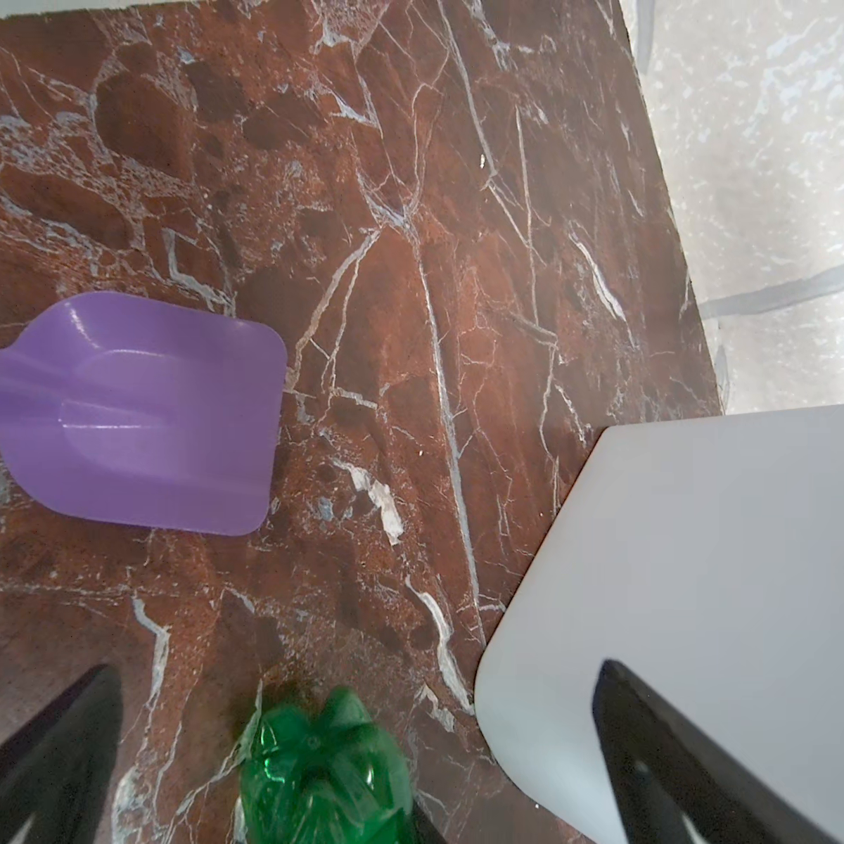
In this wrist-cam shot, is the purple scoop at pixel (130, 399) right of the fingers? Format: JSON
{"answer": false}
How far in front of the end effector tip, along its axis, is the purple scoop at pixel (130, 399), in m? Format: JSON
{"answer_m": 0.089}
